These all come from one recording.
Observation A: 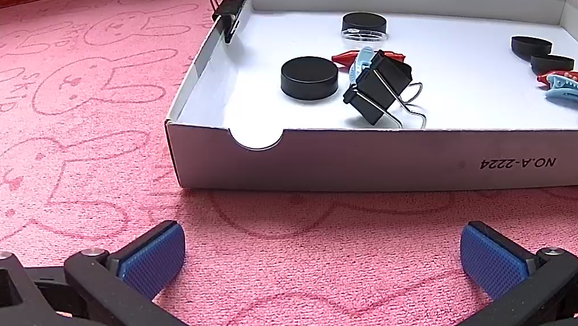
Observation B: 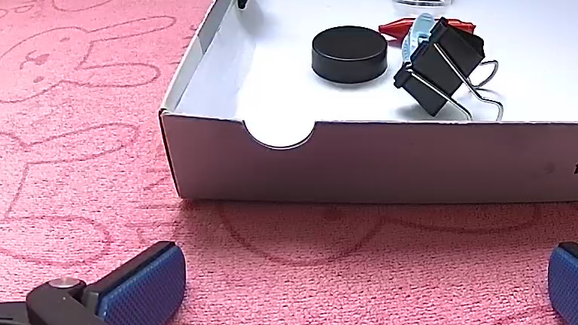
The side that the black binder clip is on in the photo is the right.
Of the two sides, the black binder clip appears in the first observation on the right.
